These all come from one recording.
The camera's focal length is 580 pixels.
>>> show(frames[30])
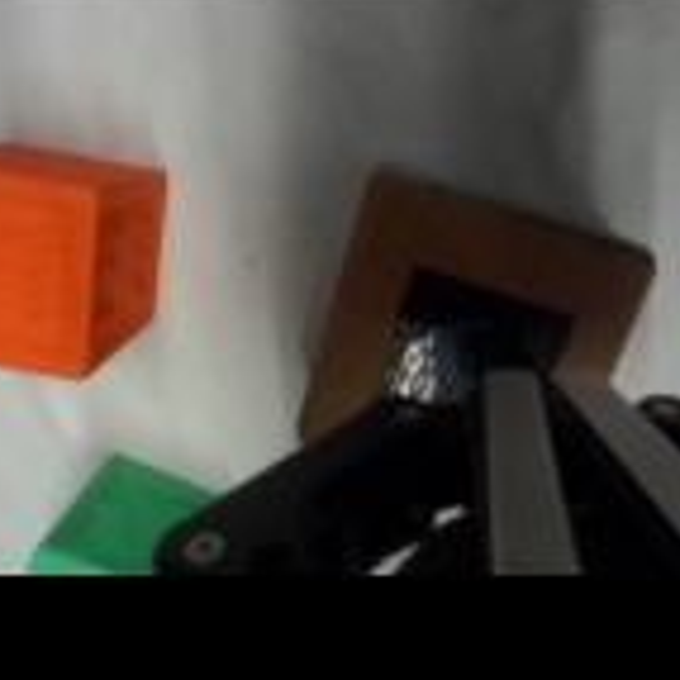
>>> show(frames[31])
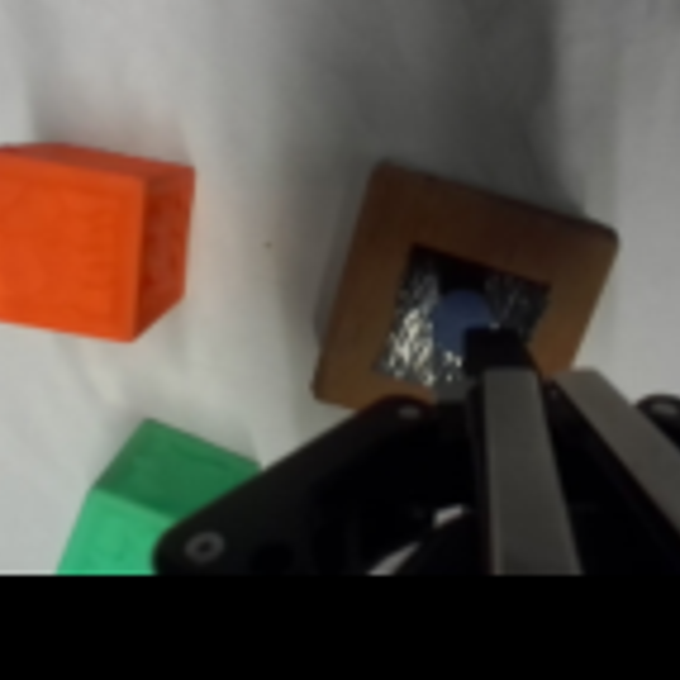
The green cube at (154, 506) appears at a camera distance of 8.9 inches.
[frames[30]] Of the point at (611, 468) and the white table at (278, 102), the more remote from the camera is the white table at (278, 102).
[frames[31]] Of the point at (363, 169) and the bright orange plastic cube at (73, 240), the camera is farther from the point at (363, 169).
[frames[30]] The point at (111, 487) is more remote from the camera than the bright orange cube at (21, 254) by 2.5 inches.
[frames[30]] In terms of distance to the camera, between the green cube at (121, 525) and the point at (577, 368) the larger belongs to the green cube at (121, 525).
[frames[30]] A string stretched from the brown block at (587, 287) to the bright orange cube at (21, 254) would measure 6.3 inches.
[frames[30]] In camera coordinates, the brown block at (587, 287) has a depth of 6.5 inches.
